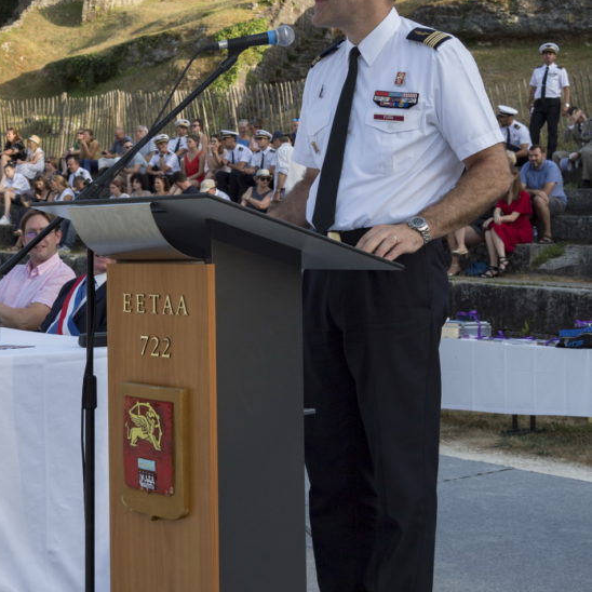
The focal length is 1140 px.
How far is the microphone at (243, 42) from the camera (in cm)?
318.8
